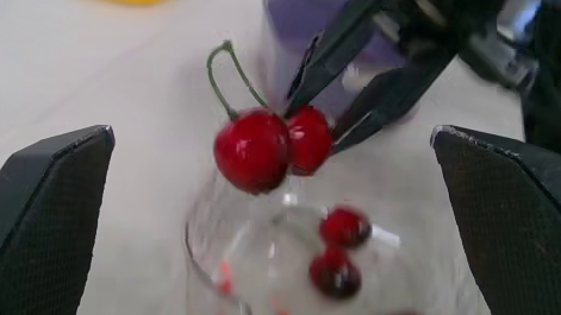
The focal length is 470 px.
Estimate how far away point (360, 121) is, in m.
0.216
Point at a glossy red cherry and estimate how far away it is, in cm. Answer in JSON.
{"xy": [334, 275], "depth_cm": 27.9}
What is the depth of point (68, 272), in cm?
7.5
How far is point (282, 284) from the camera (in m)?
0.290
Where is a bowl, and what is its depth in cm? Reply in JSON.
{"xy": [403, 271], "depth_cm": 30.8}
